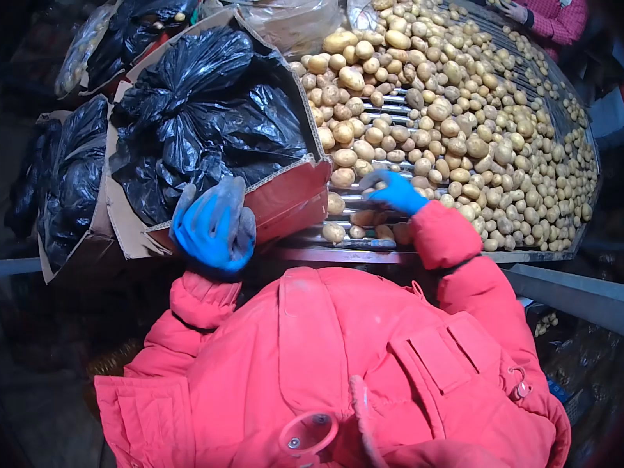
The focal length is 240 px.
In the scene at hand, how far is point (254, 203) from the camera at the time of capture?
0.895 feet

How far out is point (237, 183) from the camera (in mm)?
241

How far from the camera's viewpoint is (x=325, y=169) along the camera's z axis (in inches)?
11.19

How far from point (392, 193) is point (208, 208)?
31.4 cm

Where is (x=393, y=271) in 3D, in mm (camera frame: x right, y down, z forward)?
(442, 204, 1245)

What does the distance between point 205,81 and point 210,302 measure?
31.3 cm

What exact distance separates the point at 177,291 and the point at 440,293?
40.7cm

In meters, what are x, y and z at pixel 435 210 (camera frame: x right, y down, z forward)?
(0.207, -0.039, 0.363)

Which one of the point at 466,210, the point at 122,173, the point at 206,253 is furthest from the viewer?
the point at 466,210

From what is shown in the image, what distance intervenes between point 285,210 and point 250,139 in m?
0.11

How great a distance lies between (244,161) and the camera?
0.30 m

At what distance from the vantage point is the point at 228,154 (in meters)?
0.30

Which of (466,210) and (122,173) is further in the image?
(466,210)

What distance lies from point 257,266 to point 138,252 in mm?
369

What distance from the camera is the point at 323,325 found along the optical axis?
7.64 inches

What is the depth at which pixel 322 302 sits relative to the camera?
227 mm

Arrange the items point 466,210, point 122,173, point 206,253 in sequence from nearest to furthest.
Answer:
point 206,253
point 122,173
point 466,210

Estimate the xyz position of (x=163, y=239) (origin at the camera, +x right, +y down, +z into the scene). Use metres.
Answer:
(-0.209, 0.008, 0.292)

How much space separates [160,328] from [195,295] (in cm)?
8.4

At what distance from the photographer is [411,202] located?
1.316 feet

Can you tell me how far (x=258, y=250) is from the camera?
47.0 cm

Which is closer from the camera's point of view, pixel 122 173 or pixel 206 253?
pixel 206 253

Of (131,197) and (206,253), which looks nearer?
(206,253)
